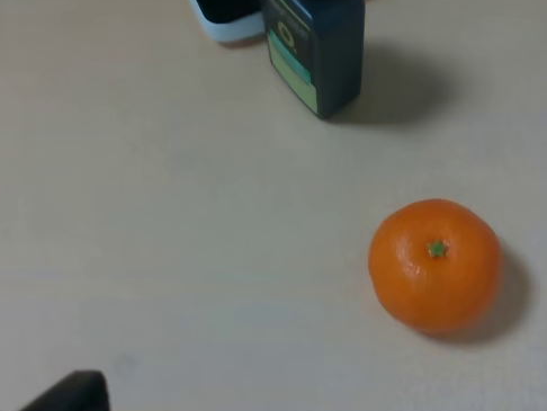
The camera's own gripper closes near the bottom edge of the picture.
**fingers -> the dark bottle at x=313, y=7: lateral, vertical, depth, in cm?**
0.1 cm left, then 4.6 cm up, then 29.1 cm forward

